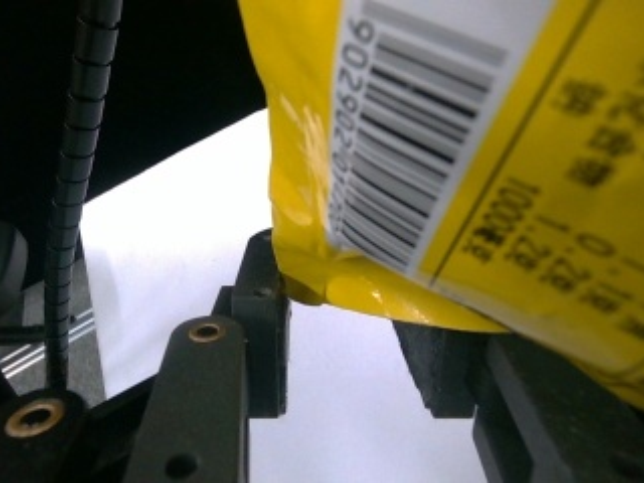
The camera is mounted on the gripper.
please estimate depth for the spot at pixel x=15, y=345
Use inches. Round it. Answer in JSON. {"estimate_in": 49}
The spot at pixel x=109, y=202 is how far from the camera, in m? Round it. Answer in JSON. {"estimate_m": 0.37}
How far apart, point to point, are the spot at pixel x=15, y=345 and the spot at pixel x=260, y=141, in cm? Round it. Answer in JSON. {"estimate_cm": 128}
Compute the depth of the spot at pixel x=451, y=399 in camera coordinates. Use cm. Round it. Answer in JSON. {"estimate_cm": 8}
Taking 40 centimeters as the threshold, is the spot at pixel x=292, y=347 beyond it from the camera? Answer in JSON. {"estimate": false}
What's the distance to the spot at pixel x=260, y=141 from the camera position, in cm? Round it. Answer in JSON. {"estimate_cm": 36}
